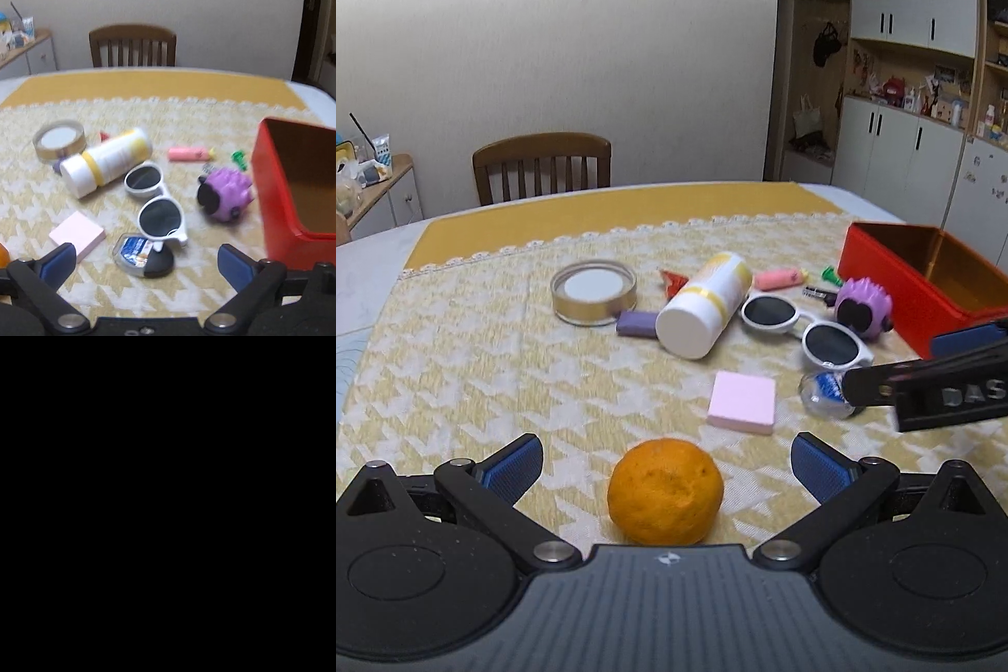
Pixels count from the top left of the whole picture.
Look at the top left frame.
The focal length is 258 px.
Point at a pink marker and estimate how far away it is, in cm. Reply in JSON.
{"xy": [188, 154], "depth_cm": 32.2}
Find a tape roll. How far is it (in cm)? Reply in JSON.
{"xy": [59, 143], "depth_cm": 33.5}
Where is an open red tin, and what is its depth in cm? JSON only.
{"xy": [332, 193], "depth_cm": 28.7}
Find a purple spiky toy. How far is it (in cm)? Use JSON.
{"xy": [224, 197], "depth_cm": 23.3}
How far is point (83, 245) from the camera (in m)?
0.230
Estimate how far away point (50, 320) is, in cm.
5.3
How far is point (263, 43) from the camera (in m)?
1.068
